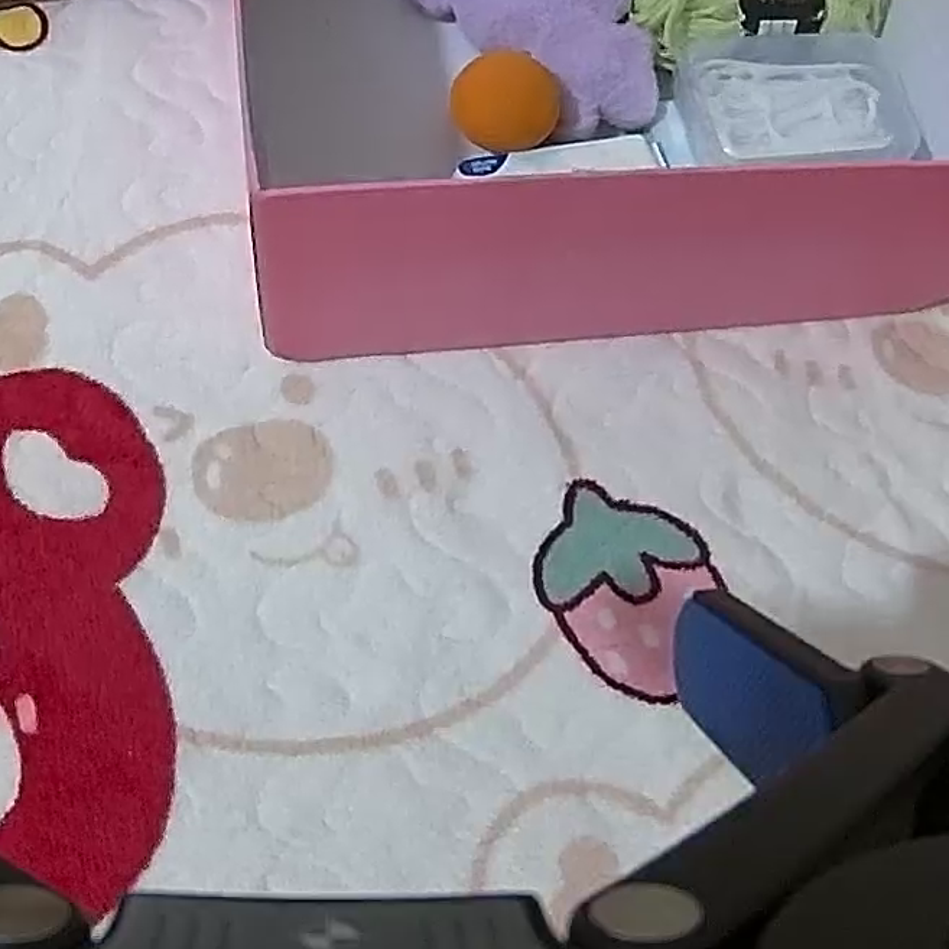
**How do the pink box @ (646, 254) and the purple plush toy @ (530, 16) compare, which is closer to the camera? Answer in JSON.**
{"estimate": "pink box"}

**Check whether the orange ball @ (504, 98) measures more than 100 mm from side to side. Answer in JSON.**
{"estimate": false}

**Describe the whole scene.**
An open pink box holding several items, including a round orange object and something purple and fluffy, sits on a pale quilted fabric printed with cartoon designs. Parts of a dark gripper with a blue pad show along the bottom and right of the view.

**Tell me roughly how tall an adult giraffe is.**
About 5 metres

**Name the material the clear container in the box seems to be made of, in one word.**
Plastic

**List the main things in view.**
Box, orange ball, purple plush, plastic container, printed quilt, gripper

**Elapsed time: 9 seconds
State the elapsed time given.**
The elapsed time is 9 seconds.

